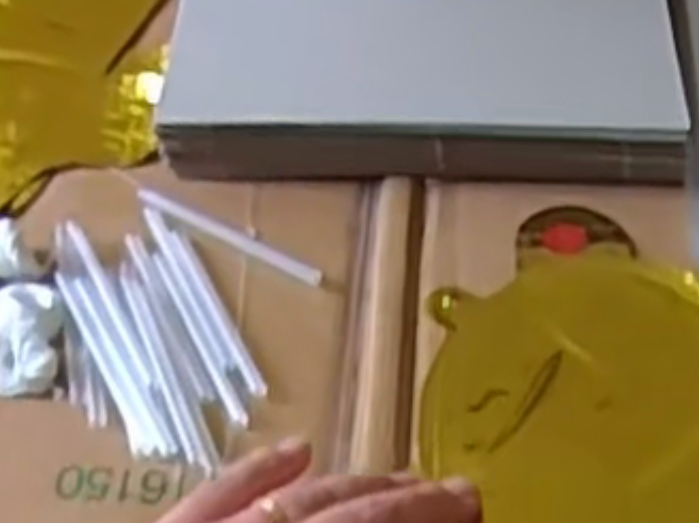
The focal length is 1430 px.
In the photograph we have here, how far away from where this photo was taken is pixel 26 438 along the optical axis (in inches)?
18.24

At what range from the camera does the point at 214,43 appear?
0.568m

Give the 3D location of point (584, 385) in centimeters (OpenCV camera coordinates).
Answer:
(7.7, 4.1, 46.9)

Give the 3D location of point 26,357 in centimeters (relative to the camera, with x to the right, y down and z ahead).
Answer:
(-10.5, 3.1, 47.7)

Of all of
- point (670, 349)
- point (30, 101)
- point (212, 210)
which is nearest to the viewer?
point (670, 349)

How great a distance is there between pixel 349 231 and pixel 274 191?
3.5cm

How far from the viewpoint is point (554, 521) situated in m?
0.438

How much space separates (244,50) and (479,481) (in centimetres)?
20.8

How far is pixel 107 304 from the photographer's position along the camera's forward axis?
49.4 cm

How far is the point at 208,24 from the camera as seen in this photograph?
22.63 inches

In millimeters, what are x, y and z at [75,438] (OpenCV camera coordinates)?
(-86, 56, 463)

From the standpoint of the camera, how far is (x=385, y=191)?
53.8 cm

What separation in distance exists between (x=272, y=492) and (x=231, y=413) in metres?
0.060

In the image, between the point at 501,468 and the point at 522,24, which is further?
the point at 522,24

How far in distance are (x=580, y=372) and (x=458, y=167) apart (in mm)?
107

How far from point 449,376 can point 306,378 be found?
0.048 meters

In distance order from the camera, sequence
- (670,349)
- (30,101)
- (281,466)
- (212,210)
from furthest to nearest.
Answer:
1. (30,101)
2. (212,210)
3. (670,349)
4. (281,466)

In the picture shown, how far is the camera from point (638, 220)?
522 millimetres

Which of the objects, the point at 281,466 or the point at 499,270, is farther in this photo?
the point at 499,270

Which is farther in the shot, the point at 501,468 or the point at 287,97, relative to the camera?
the point at 287,97

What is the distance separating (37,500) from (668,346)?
0.208 meters

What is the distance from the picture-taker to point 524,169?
21.20 inches

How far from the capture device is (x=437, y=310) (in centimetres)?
49.0
